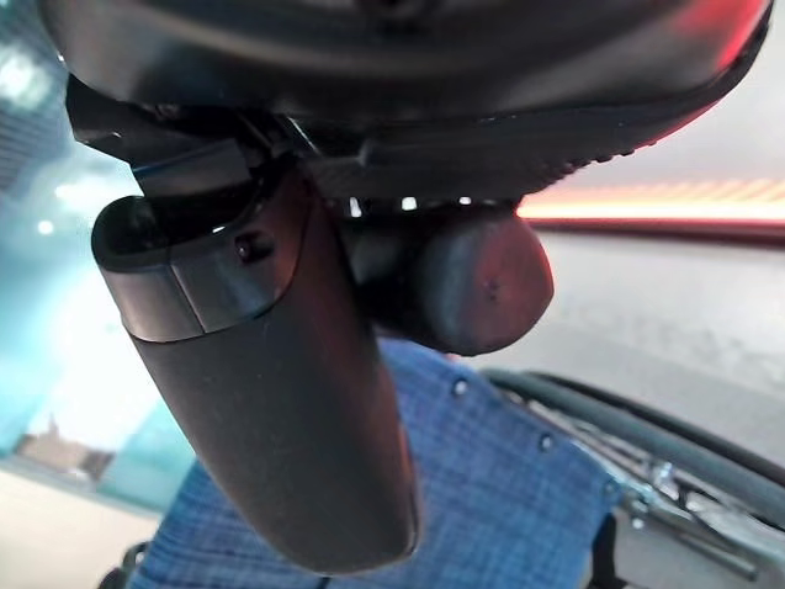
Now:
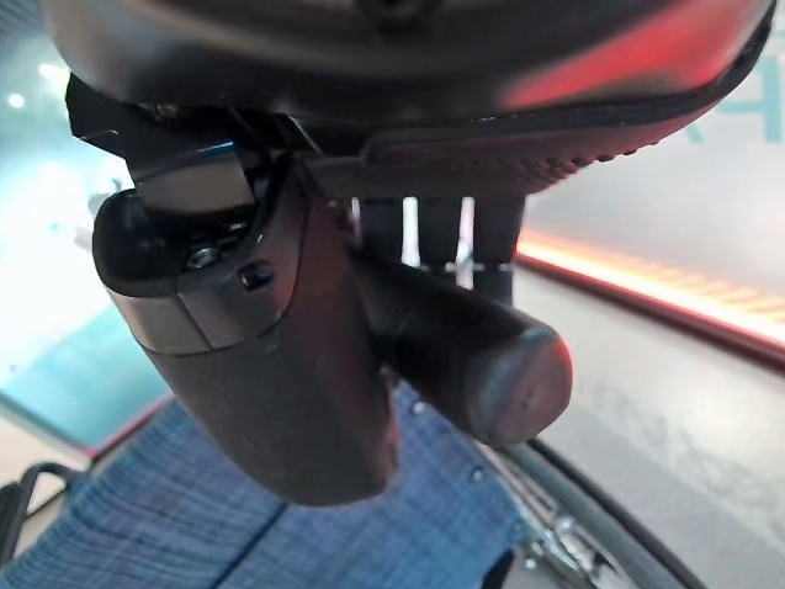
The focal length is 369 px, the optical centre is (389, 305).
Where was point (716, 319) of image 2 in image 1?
[734, 217]
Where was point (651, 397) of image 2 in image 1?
[691, 314]
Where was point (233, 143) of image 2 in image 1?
on the gripper
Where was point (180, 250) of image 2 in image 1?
on the gripper
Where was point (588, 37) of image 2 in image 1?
on the gripper
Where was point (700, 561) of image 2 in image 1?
[783, 460]
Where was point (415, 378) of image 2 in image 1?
on the gripper
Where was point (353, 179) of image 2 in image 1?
on the gripper
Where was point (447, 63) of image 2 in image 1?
on the gripper
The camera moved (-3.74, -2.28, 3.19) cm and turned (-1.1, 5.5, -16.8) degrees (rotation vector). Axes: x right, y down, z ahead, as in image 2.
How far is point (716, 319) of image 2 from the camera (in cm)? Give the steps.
Match in image 1: (734, 217)
Lens distortion: small
Corrected for the turn = (734, 217) rotated by (1.1, -5.5, 16.8) degrees = (684, 308)
Shift in x = 684 - 716 = -32 px
Pixels from centre = 684 - 389 = 295 px
Depth = (focal length * move right - pixels from centre * move ahead) / shift = (369 * (-3.74) - 295 * 3.19) / (-32) = (-1380.06 - 941.05) / (-32) = -2321.11 / (-32) = 72.5 cm
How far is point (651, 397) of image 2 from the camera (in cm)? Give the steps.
Match in image 1: (691, 314)
Lens distortion: small
Corrected for the turn = (691, 314) rotated by (1.1, -5.5, 16.8) degrees = (623, 383)
Shift in x = 623 - 651 = -28 px
Pixels from centre = 623 - 389 = 234 px
Depth = (focal length * move right - pixels from centre * move ahead) / shift = (369 * (-3.74) - 234 * 3.19) / (-28) = (-1380.06 - 746.46) / (-28) = -2126.52 / (-28) = 75.9 cm
